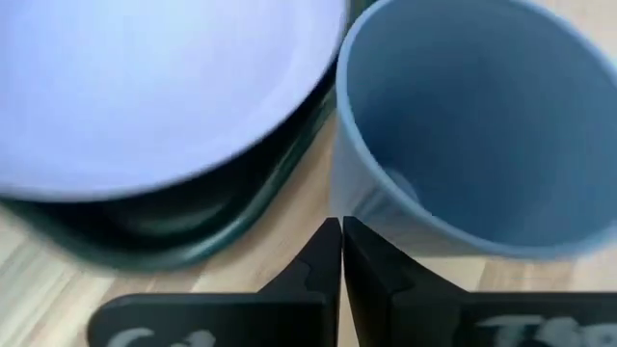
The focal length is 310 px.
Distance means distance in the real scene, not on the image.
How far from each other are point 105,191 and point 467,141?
0.159 meters

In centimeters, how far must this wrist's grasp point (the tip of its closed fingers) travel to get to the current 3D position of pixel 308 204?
6.5

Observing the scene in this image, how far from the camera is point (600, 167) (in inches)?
3.34

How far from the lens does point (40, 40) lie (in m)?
0.188

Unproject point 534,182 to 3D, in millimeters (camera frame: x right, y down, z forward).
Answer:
(76, 2, 105)

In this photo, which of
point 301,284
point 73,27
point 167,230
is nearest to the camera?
point 301,284

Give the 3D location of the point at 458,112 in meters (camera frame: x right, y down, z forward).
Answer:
(0.062, -0.027, 0.132)

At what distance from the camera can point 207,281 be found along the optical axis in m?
0.156

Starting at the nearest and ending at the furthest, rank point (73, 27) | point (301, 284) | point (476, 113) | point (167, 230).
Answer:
point (301, 284), point (476, 113), point (167, 230), point (73, 27)

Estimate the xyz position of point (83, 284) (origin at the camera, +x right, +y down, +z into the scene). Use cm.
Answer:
(-11.2, 5.3, 15.2)

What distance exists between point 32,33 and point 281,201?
186mm

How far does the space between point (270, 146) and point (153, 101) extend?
0.076m

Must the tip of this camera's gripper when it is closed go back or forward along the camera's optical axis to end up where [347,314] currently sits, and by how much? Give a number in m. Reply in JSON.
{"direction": "forward", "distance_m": 0.046}

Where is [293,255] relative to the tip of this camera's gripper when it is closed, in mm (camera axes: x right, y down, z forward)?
(-20, 22, 54)

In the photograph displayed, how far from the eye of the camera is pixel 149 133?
17.2 cm

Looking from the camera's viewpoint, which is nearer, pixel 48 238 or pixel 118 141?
pixel 48 238

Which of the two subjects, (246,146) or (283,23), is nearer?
(246,146)

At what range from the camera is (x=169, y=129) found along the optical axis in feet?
0.569

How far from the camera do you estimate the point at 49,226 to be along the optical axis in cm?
14.5

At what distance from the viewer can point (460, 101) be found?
128mm

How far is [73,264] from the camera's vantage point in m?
0.155

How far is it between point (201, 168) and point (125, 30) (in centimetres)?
12.6

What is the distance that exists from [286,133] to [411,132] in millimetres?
64

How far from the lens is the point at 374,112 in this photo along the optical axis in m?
0.141

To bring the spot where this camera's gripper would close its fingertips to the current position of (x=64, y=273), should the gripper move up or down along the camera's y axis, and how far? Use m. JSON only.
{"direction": "down", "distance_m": 0.029}

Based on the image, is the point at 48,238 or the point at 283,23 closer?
the point at 48,238

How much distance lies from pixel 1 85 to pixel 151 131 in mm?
90
